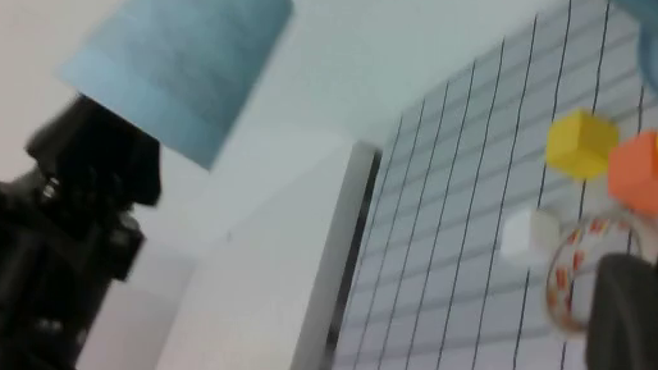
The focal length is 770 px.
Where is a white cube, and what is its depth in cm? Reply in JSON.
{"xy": [530, 236], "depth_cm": 51.6}
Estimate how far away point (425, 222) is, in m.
0.694
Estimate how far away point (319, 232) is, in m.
0.863
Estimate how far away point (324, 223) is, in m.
0.859
